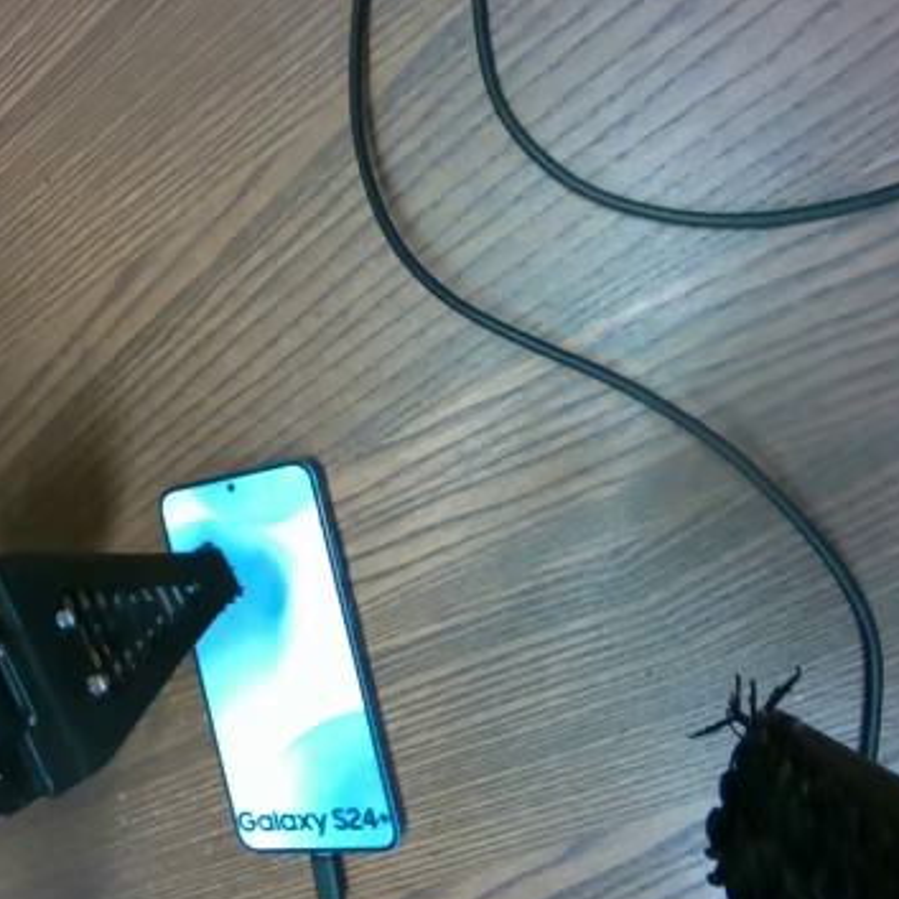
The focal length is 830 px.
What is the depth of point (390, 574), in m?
0.325
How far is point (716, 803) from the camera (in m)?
0.289
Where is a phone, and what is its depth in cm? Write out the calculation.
Pixel: (289, 693)
Endpoints: (238, 475), (325, 849)
Apparent size = √((325 - 238)² + (849 - 475)²) = 384 px
Real size ≈ 15.8 cm
Depth = focal length × real size / apparent size = 830 × 15.8 / 384 = 34.2 cm
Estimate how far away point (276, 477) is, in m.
0.329
